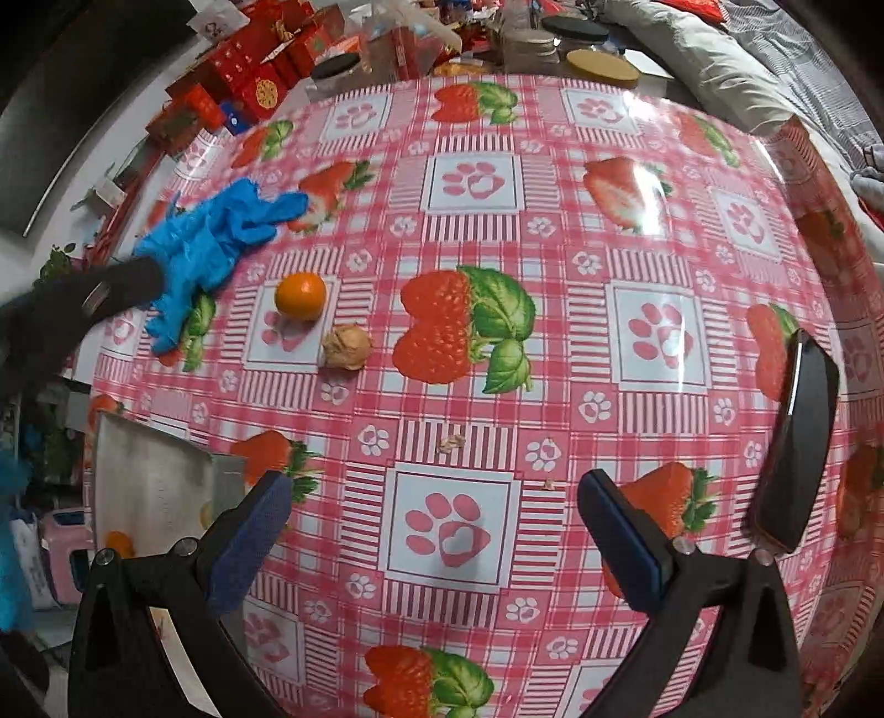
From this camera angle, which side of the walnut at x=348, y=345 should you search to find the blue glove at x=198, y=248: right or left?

left

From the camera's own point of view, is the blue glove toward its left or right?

left

